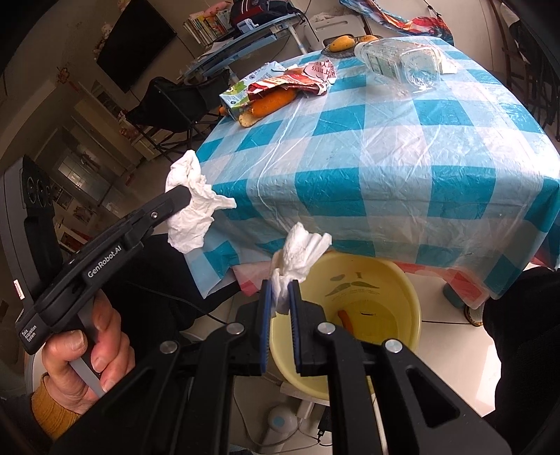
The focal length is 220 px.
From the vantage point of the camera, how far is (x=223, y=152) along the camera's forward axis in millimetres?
278

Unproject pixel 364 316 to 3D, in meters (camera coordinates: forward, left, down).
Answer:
(0.458, -0.202, 0.193)

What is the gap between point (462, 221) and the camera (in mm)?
134

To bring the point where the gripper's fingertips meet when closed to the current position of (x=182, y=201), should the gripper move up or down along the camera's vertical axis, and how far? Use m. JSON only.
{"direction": "up", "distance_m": 0.062}

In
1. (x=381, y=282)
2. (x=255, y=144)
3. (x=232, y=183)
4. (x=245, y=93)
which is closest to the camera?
(x=232, y=183)

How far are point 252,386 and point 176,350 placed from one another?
54.9cm

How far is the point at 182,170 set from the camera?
0.523 ft

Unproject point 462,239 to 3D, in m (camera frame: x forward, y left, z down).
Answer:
(0.153, -0.177, 0.004)

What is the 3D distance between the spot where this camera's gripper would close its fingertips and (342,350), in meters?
0.07

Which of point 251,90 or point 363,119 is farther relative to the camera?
point 251,90

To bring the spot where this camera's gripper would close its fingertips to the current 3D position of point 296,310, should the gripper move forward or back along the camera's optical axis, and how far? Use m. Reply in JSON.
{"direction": "back", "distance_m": 0.038}

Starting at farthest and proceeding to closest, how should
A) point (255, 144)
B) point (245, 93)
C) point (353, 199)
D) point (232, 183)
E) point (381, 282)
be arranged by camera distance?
point (381, 282)
point (245, 93)
point (255, 144)
point (232, 183)
point (353, 199)

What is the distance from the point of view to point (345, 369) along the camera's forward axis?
5.5cm

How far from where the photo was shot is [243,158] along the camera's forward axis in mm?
236

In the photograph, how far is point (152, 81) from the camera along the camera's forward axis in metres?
0.69

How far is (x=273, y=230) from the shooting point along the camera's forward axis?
10.18 inches

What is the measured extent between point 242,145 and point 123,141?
3.96 metres

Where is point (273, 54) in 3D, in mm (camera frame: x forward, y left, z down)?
(1162, 49, -1320)

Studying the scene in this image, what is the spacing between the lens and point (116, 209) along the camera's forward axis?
104.06 inches

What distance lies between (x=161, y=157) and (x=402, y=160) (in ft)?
9.25

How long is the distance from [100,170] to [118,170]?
0.45 m

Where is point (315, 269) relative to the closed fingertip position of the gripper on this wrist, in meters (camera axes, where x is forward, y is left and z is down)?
(0.202, -0.055, 0.017)

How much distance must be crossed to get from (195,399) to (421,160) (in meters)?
0.18

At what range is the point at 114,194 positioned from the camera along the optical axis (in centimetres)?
321.9

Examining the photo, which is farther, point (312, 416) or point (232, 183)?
point (312, 416)

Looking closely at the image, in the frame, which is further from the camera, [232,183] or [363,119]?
[232,183]

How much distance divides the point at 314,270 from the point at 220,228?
0.16m
